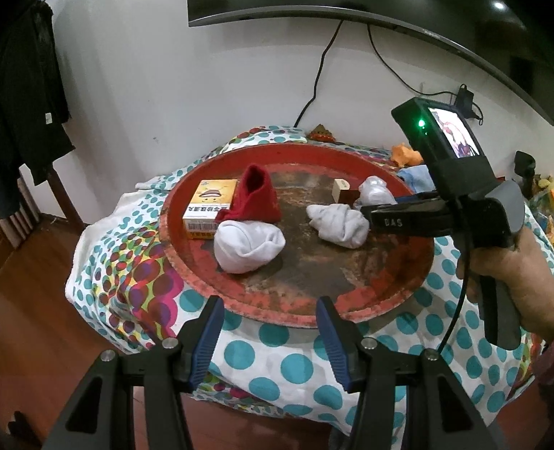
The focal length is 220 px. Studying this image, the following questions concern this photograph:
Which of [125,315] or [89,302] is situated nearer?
[125,315]

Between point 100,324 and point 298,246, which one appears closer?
point 298,246

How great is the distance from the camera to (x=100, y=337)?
642 mm

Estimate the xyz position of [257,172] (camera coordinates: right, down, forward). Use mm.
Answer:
(-16, -45, 187)

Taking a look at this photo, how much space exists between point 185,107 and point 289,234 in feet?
1.684

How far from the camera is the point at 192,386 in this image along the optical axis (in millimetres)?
57

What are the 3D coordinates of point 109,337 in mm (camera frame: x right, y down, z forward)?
(-386, 252, 351)

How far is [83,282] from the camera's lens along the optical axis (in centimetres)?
31.7

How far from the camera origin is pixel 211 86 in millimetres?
474

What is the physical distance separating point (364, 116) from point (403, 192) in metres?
0.272

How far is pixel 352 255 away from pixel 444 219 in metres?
0.117

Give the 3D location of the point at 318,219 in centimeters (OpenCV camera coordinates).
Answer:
(4.5, -0.7, 24.1)

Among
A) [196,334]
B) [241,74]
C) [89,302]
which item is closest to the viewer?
[196,334]

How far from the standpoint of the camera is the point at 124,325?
287mm

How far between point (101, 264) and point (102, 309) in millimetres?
94

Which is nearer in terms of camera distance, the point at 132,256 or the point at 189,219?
the point at 189,219

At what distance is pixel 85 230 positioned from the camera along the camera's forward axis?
1.370 feet

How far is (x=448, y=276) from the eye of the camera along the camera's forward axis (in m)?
0.202

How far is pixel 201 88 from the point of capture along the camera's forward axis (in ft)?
1.571

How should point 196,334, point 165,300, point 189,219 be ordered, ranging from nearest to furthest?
point 196,334
point 165,300
point 189,219

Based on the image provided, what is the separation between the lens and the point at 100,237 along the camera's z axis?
0.422 m

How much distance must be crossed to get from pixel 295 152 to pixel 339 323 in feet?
1.118

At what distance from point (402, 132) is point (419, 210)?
420 mm
